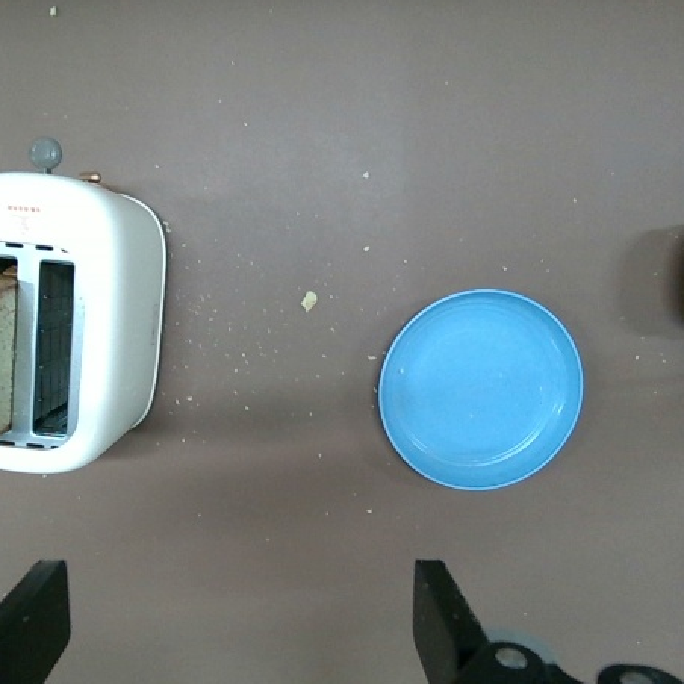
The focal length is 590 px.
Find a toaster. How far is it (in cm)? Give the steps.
Pixel: (85, 250)
Endpoints: (41, 473), (60, 175)
Size in the image = √((60 - 41)² + (473 - 175)²) = 299 px
Actual size ≈ 21.6 cm
Depth = focal length · actual size / size in the image = 590 · 21.6 / 299 = 42.6 cm
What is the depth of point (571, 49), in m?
0.542
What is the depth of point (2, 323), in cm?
40.1
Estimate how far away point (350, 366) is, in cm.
58.5
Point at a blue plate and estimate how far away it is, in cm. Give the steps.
Pixel: (481, 379)
Endpoints: (408, 462), (553, 317)
Size in the image = √((553 - 408)² + (462 - 317)²) = 205 px
Actual size ≈ 19.7 cm
Depth = focal length · actual size / size in the image = 590 · 19.7 / 205 = 56.7 cm
